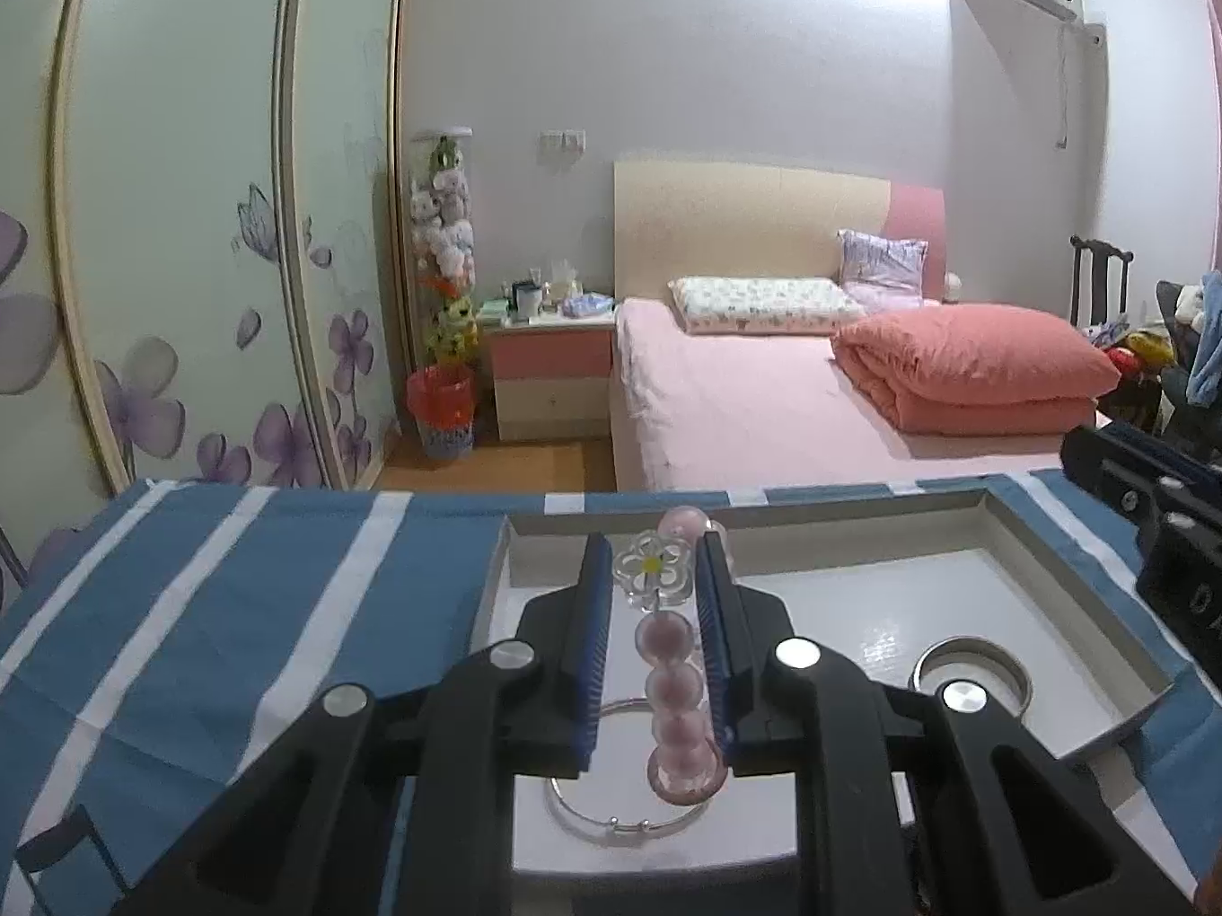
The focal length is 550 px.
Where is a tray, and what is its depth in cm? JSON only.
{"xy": [878, 581], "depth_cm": 30.2}
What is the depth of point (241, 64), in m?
0.81
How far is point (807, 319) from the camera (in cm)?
180.5
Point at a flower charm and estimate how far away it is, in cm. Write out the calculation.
Pixel: (654, 568)
Endpoints: (650, 531), (656, 606)
Span in pixels = sqrt((656 - 650)**2 + (606 - 531)**2) = 75 px
True span ~ 1.7 cm
Depth = focal length * true span / span in pixels = 550 * 1.7 / 75 = 12.5 cm
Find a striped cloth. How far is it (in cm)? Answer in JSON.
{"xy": [314, 585], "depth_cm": 28.1}
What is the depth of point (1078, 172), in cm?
216.1
